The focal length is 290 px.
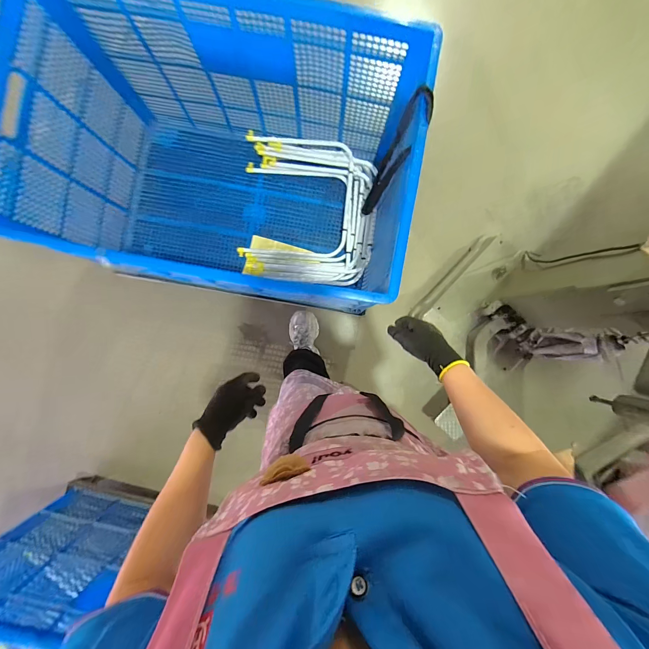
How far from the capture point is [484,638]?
146 mm

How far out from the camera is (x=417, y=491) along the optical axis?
0.687 ft

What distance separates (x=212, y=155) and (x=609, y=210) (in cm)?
178.0

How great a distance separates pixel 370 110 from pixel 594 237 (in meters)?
1.194

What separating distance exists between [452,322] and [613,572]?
3.788ft

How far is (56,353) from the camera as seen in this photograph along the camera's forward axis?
1.523m

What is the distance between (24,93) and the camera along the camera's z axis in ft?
2.488

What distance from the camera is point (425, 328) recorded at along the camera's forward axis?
20.74 inches

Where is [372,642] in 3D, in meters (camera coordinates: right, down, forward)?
(0.024, 0.160, 0.147)

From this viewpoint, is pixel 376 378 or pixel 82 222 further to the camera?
pixel 376 378

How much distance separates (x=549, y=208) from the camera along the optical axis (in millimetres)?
1404

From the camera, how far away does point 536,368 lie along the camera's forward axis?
1.466 m

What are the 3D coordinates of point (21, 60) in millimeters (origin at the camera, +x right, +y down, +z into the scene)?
(-763, -666, 737)

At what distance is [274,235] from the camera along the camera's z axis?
4.169 ft

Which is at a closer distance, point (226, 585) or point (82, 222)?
point (226, 585)

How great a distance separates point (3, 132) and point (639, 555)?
4.319 ft

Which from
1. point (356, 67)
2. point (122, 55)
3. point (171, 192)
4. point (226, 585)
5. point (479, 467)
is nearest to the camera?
point (226, 585)

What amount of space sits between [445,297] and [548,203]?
0.704 m

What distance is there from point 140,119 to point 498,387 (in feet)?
6.035

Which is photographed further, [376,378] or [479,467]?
[376,378]

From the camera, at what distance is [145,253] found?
121.0 cm

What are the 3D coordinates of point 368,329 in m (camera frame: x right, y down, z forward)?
(0.208, 0.023, 1.397)

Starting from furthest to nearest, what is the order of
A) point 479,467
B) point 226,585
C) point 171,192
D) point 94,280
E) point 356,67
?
point 94,280, point 171,192, point 356,67, point 479,467, point 226,585
